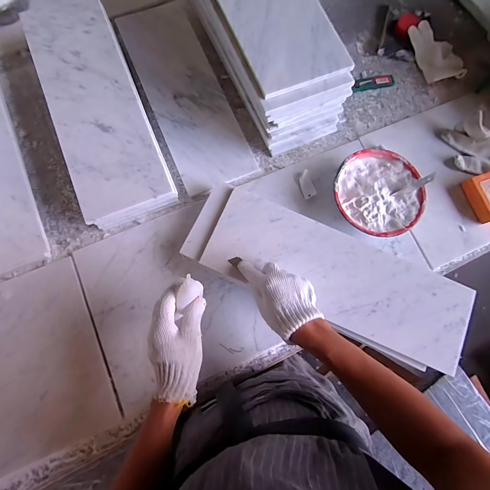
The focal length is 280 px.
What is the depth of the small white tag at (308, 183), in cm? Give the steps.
Opposite edges: (301, 172), (311, 197)
Real size ≈ 5.3 cm
Apparent size = √((311 − 301)² + (197 − 172)²) = 27 px
Depth = focal length × real size ÷ apparent size = 280 × 5.3 ÷ 27 = 55.0 cm
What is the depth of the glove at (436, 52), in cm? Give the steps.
Opposite edges: (424, 19), (456, 78)
Real size ≈ 15.5 cm
Apparent size = √((456 − 424)² + (78 − 19)²) = 67 px
Depth = focal length × real size ÷ apparent size = 280 × 15.5 ÷ 67 = 64.8 cm
